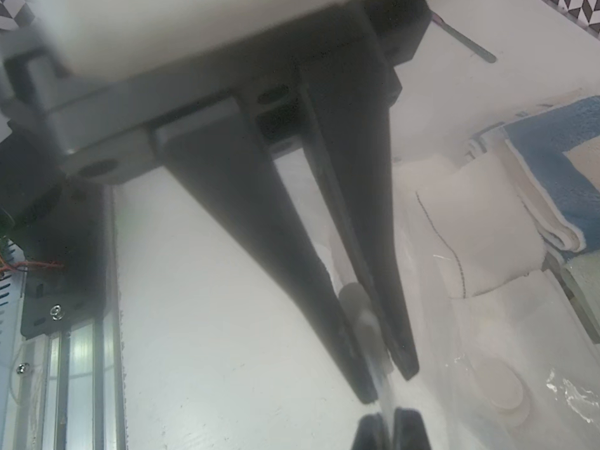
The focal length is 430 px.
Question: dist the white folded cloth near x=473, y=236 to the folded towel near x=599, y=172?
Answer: 0.172 m

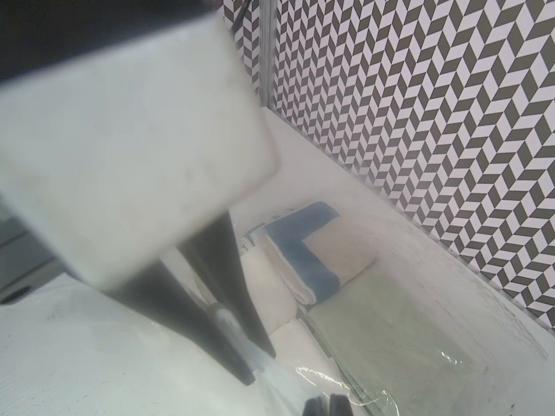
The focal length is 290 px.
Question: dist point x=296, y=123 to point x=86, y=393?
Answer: 0.680 m

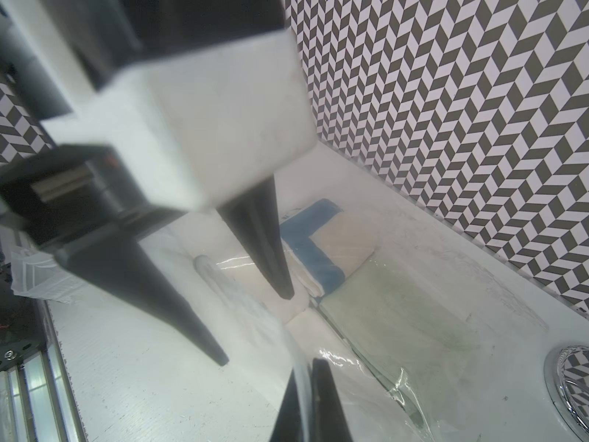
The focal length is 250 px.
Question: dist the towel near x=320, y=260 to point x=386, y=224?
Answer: 0.192 m

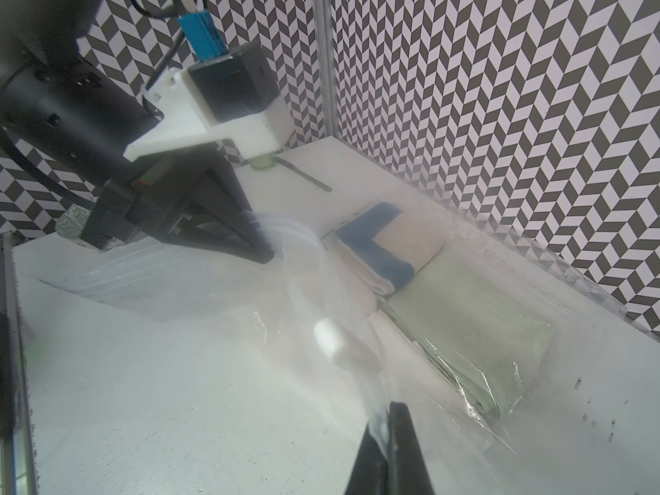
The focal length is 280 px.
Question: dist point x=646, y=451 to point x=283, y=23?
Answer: 0.891 m

